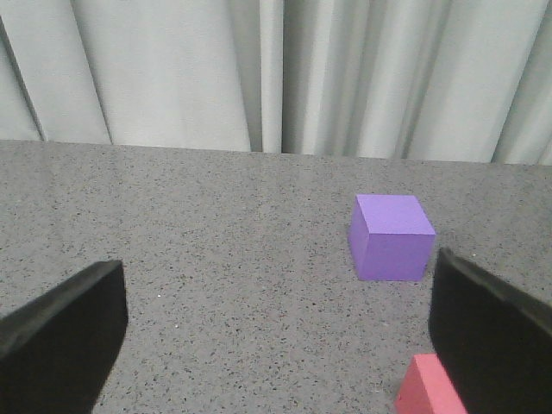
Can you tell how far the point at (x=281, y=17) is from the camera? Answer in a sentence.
From the lens, the point at (x=281, y=17) is about 515 mm away.
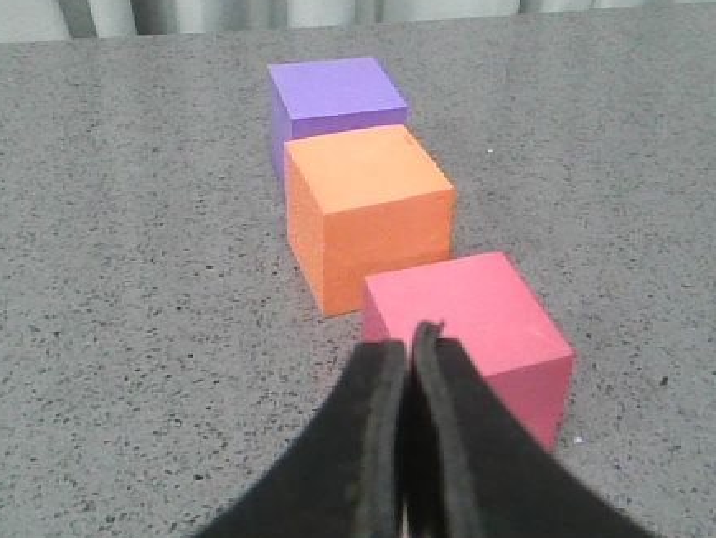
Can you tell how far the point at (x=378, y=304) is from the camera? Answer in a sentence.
From the lens, the point at (x=378, y=304) is about 293 mm away.
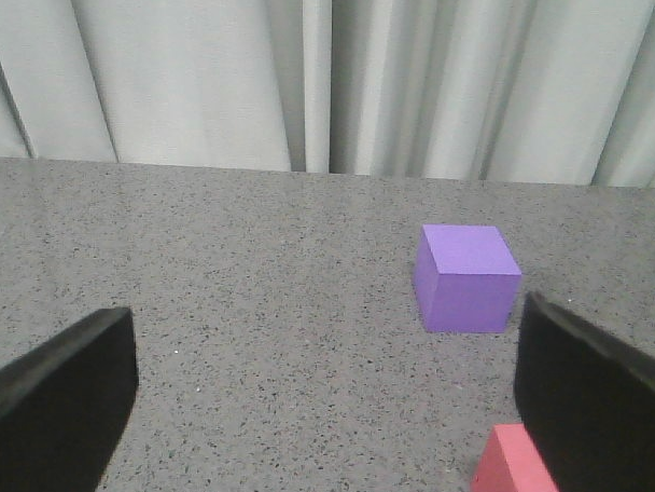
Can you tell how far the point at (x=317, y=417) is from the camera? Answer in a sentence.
From the lens, the point at (x=317, y=417) is about 351 mm away.
